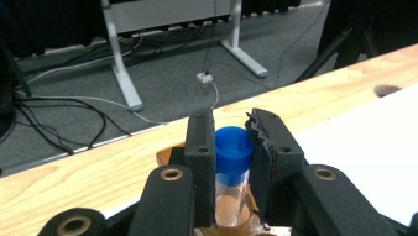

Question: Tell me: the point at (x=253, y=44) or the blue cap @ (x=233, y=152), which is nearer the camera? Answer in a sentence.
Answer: Looking at the point at (x=253, y=44) and the blue cap @ (x=233, y=152), the camera sits closer to the blue cap @ (x=233, y=152).

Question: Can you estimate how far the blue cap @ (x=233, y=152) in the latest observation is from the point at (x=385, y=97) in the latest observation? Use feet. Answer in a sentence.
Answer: The distance separating the point at (x=385, y=97) in the latest observation and the blue cap @ (x=233, y=152) in the latest observation is roughly 1.1 feet.

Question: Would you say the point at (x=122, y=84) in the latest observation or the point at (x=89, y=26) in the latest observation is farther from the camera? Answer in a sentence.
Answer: Between the point at (x=122, y=84) in the latest observation and the point at (x=89, y=26) in the latest observation, the object deeper in the scene is the point at (x=89, y=26) in the latest observation.

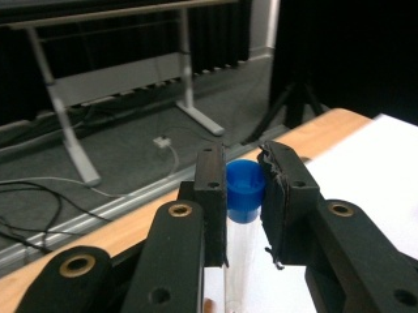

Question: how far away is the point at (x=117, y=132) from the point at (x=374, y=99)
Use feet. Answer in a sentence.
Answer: From the point at (x=374, y=99) to the point at (x=117, y=132) it is 4.5 feet.

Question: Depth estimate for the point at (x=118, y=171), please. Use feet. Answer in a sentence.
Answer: The distance from the camera to the point at (x=118, y=171) is 4.7 feet.

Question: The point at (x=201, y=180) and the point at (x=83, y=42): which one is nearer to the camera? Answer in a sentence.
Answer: Looking at the point at (x=201, y=180) and the point at (x=83, y=42), the camera sits closer to the point at (x=201, y=180).

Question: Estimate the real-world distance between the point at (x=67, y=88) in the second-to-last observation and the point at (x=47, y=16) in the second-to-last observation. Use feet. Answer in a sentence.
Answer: The point at (x=67, y=88) in the second-to-last observation and the point at (x=47, y=16) in the second-to-last observation sit about 1.7 feet from each other.

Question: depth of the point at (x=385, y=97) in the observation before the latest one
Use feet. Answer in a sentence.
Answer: The point at (x=385, y=97) in the observation before the latest one appears at a camera distance of 1.1 feet.

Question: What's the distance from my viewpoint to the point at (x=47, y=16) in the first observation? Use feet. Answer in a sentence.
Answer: The image puts the point at (x=47, y=16) in the first observation at a depth of 5.4 feet.

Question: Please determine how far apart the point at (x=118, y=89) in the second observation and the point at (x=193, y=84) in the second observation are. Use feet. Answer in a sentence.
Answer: A straight line from the point at (x=118, y=89) in the second observation to the point at (x=193, y=84) in the second observation would be 2.7 feet long.

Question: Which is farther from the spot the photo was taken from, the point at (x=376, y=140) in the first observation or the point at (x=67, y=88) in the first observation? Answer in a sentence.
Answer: Out of the point at (x=376, y=140) in the first observation and the point at (x=67, y=88) in the first observation, the one further from the camera is the point at (x=67, y=88) in the first observation.

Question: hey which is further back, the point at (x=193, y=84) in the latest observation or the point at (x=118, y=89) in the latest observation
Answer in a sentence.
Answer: When the point at (x=193, y=84) in the latest observation and the point at (x=118, y=89) in the latest observation are compared by camera distance, the farther is the point at (x=193, y=84) in the latest observation.

